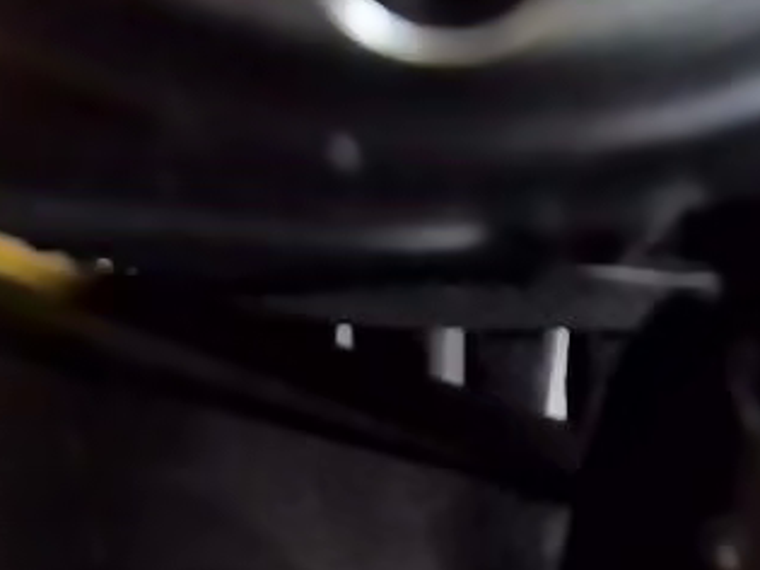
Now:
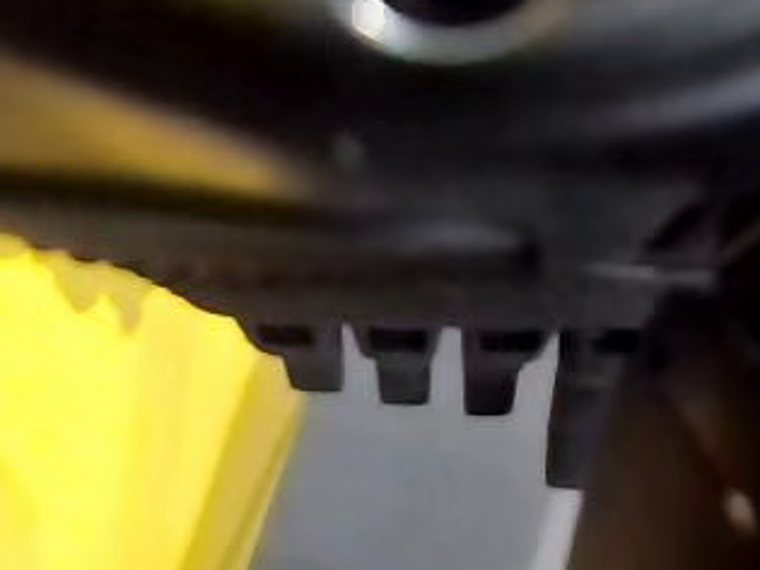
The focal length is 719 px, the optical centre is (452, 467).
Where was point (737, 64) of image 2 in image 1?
moved
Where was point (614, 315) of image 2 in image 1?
on the gripper
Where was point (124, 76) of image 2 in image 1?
on the gripper
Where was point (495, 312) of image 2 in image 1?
on the gripper
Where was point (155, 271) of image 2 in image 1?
on the gripper
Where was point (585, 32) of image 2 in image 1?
moved
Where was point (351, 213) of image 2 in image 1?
on the gripper
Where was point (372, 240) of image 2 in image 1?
on the gripper
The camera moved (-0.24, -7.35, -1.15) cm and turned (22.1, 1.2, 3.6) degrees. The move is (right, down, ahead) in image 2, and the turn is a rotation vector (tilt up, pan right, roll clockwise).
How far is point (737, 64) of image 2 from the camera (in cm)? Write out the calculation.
Match in image 1: it moved, so can't triangulate
Depth ≈ 4.6 cm
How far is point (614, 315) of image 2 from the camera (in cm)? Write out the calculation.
Match in image 1: it moves with the camera, so can't triangulate
Depth ≈ 7.0 cm
